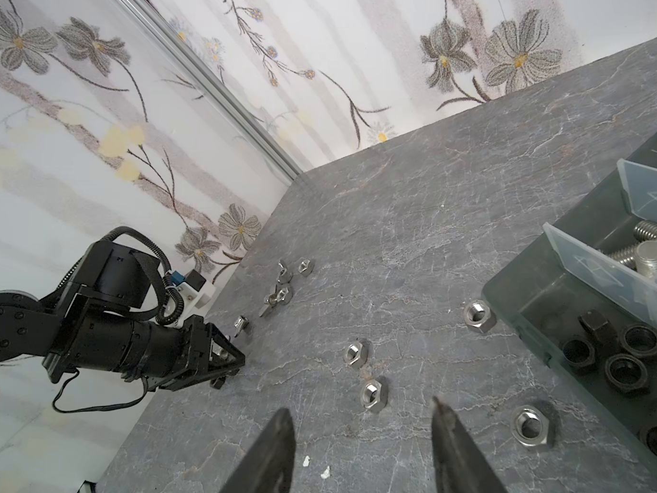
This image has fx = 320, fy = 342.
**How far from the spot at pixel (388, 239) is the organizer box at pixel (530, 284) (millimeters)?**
213

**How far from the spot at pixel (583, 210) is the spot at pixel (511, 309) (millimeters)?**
87

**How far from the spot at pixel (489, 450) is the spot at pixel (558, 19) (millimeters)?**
469

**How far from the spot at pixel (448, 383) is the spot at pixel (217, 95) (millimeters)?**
773

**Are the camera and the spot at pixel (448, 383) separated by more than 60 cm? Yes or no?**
no

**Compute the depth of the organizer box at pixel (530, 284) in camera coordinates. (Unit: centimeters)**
24.0

